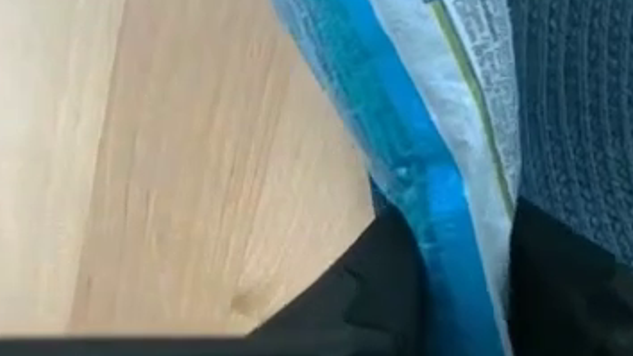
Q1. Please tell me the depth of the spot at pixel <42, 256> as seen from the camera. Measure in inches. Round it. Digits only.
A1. 7

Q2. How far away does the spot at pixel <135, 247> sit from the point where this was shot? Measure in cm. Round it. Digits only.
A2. 18

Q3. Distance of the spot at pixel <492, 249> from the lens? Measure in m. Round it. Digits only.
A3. 0.08

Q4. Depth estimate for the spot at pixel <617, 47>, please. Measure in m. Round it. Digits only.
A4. 0.13

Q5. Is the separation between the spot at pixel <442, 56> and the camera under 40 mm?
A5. nope

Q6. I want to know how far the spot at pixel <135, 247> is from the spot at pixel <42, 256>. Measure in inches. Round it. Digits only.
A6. 1

